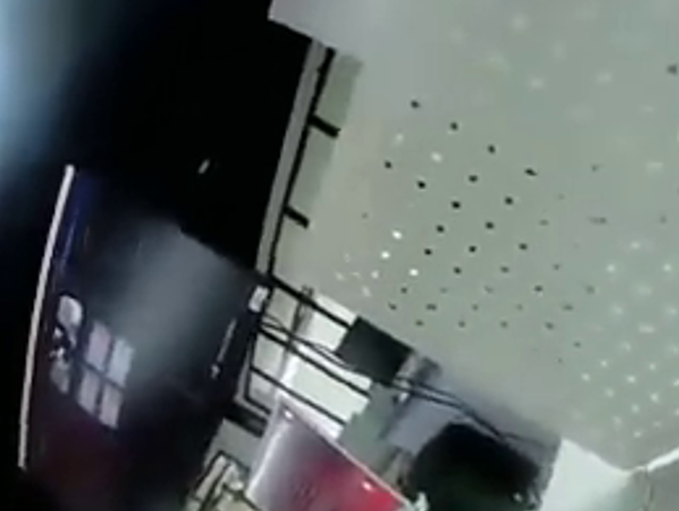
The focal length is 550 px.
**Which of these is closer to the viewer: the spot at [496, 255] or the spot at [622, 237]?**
spot at [622, 237]

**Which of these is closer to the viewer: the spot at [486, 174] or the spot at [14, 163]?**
spot at [486, 174]

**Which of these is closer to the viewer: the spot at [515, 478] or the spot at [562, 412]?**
spot at [562, 412]

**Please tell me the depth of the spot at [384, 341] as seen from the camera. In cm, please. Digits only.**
301.6

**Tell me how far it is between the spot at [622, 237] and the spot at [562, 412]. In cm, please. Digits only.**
19.9

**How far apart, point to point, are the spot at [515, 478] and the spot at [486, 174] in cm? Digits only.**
252.3

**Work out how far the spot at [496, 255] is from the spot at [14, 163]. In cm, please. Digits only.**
254.5

